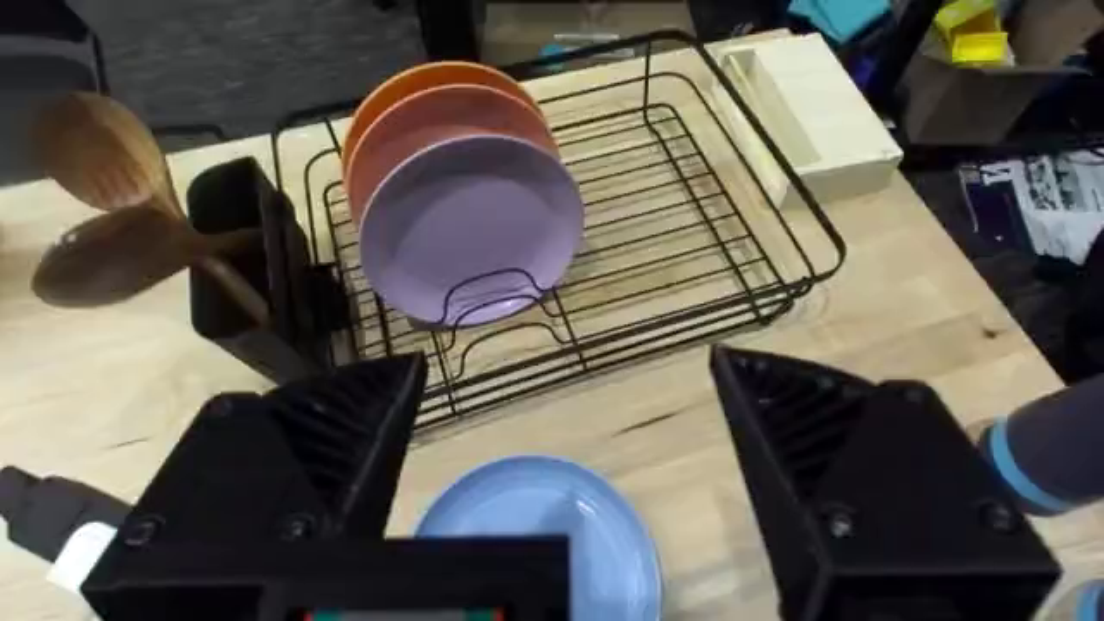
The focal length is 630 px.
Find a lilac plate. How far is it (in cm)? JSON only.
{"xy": [473, 214], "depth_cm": 49.6}
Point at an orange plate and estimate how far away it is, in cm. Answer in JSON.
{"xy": [454, 111], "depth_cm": 48.2}
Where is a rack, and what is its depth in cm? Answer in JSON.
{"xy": [680, 278], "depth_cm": 57.5}
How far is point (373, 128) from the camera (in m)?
0.46
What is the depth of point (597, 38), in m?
1.96
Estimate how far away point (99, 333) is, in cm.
54.8
